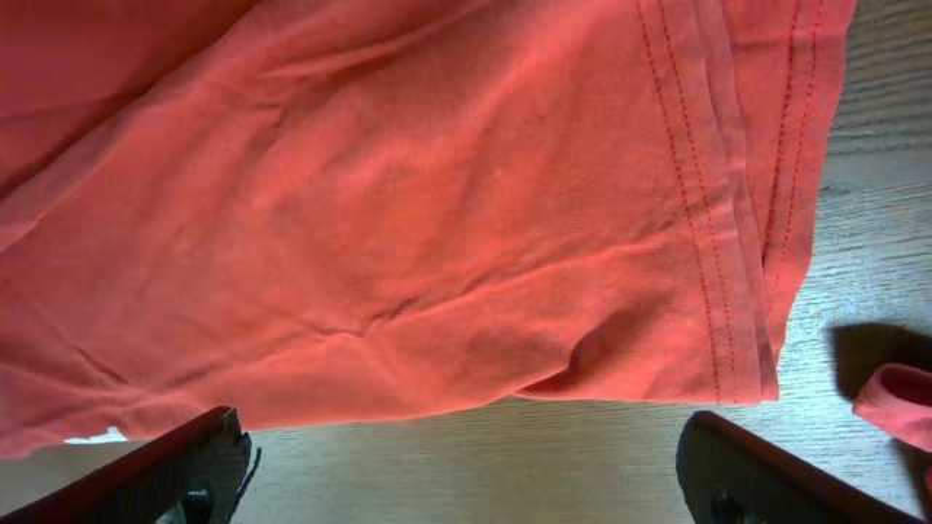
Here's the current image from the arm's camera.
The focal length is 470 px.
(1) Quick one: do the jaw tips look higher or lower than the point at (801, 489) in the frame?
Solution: In the frame, the jaw tips appear higher than the point at (801, 489).
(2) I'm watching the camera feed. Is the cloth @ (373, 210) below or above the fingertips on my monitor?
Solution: The cloth @ (373, 210) appears above the fingertips in the image.
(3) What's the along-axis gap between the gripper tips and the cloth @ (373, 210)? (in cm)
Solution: 11.5cm from the fingertips.
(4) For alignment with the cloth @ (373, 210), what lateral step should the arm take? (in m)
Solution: Should be 0.037m left.
